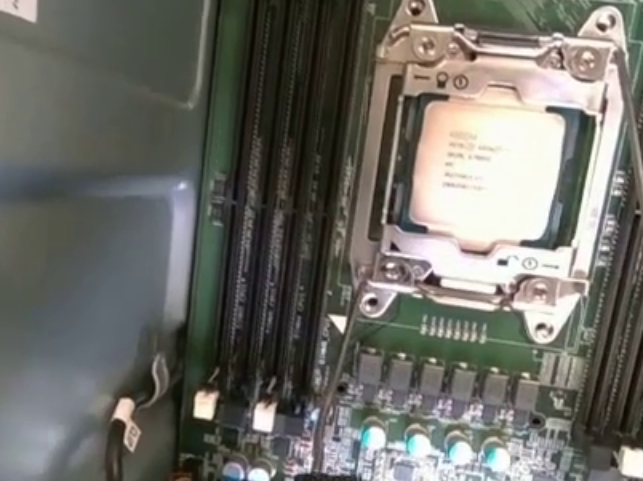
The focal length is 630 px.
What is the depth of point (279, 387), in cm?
21.5
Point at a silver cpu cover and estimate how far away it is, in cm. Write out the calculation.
Position in the image: (493, 90)
Opposite edges: (468, 308), (507, 36)
Span in pixels = √((507 − 468)² + (308 − 36)²) = 275 px
Real span ≈ 8.3 cm
Distance = focal length × real span / span in pixels = 630 × 8.3 / 275 = 19.0 cm
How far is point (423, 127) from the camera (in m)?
0.193
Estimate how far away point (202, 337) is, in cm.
22.3
